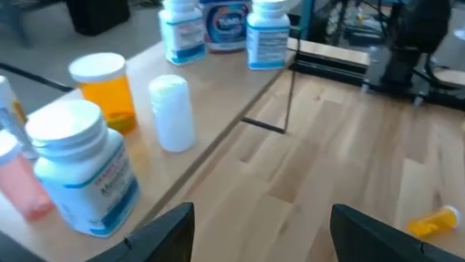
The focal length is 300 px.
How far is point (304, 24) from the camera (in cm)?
172.7
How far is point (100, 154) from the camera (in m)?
0.174
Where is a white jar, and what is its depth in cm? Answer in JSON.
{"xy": [85, 174], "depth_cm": 16.7}
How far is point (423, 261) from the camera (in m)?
0.064
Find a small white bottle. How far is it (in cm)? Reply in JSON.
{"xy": [269, 23], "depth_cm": 35.1}
